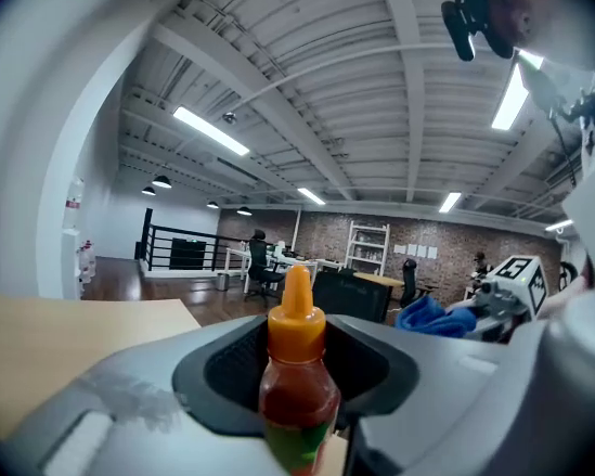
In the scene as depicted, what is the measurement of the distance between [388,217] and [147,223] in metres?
6.15

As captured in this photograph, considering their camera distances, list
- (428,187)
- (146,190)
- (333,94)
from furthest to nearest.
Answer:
(146,190) > (428,187) > (333,94)

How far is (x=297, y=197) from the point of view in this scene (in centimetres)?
525.9

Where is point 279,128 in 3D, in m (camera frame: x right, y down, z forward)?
(-0.245, -1.534, 2.010)

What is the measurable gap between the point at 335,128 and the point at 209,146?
2512 mm

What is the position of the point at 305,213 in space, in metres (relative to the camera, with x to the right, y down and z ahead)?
(0.271, -0.877, 5.698)

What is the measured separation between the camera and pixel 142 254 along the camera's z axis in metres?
2.78

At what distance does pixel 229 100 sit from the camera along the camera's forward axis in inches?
71.20

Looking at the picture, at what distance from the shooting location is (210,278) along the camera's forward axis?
3.29m

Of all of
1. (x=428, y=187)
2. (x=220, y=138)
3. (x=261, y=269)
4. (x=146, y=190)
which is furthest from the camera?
(x=146, y=190)

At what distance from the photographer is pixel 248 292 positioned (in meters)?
2.98

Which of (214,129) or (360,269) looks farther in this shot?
(360,269)

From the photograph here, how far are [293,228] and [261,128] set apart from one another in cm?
332.8

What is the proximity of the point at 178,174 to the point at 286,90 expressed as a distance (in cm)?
455.4

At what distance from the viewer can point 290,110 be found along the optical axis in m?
1.89

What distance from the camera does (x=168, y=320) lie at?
0.47 m

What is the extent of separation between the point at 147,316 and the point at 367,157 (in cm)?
355.4

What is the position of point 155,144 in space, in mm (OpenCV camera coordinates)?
(-3710, -2445, 3050)

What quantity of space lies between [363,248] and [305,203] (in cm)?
239.7

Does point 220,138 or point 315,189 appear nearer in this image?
point 220,138

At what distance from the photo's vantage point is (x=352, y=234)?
15.380 ft

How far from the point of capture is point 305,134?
2244 millimetres

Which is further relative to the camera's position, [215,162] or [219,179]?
[219,179]
